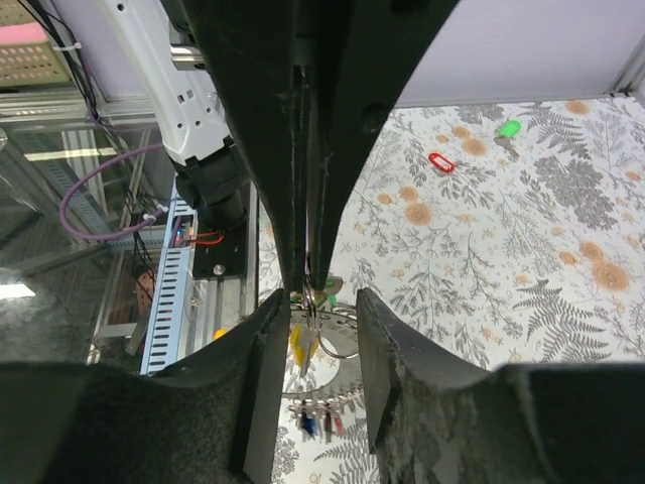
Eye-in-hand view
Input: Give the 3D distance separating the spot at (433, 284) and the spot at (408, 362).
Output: 45.3 centimeters.
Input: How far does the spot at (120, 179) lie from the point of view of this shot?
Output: 63.0 centimeters.
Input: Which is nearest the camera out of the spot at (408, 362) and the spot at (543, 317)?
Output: The spot at (408, 362).
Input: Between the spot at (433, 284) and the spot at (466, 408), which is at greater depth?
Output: The spot at (433, 284).
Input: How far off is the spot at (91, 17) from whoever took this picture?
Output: 61.0 centimeters.
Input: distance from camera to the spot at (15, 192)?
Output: 60.9 centimeters.
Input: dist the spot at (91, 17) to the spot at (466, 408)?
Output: 78.2 centimeters.
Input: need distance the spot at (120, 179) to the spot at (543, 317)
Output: 64.8 centimeters.
